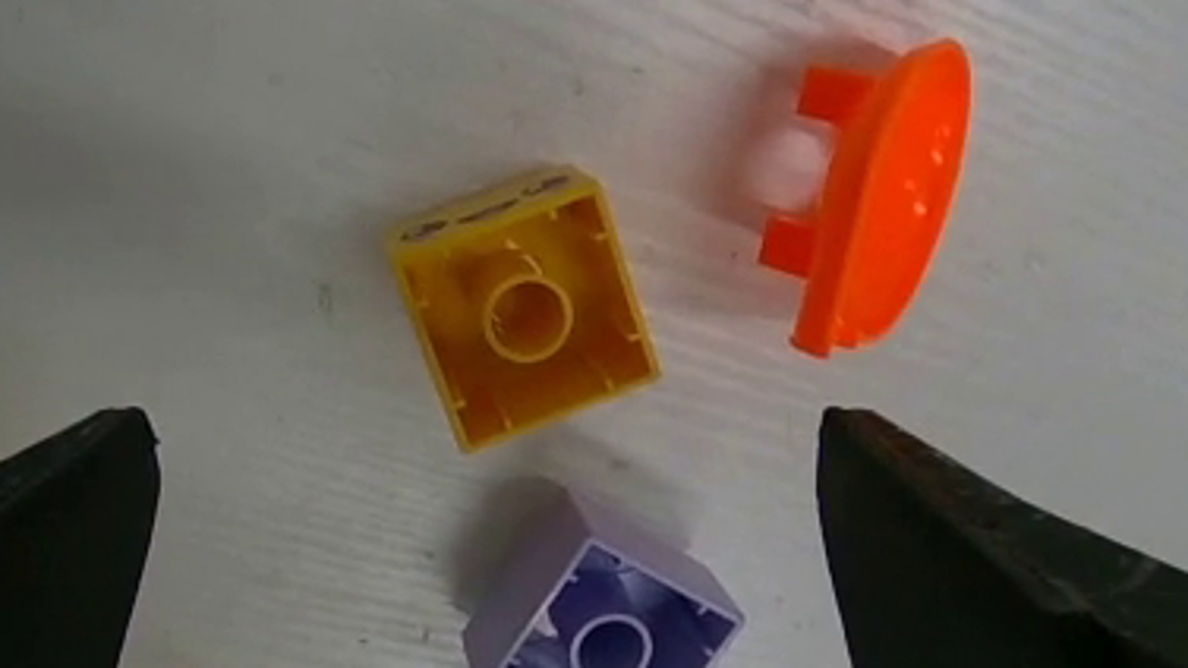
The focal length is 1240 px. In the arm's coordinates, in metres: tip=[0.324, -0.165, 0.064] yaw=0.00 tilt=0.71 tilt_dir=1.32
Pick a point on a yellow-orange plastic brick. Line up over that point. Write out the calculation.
Yellow-orange plastic brick: pixel (512, 275)
Going straight down, the gripper lands at: (442, 370)
Gap right in the picture ≈ 0.010 m
Gap up in the picture ≈ 0.014 m
Picture right, in the arm's axes = (cos(yaw), sin(yaw)) = (cos(0.00), sin(0.00)) = (1.000, 0.000)
Picture up, in the arm's axes = (-sin(yaw), cos(yaw)) = (0.000, 1.000)
Move = gap right × picture right + gap up × picture up = 0.010 × (1.000, 0.000) + 0.014 × (0.000, 1.000) = (0.010, 0.014) m
New position = tip + move = (0.324, -0.165) + (0.010, 0.014) = (0.334, -0.151) m
Length of the move = √(0.010² + 0.014²) = 0.017 m
Lined up already (within 0.02 m)? 0.017 < 0.02, so yes
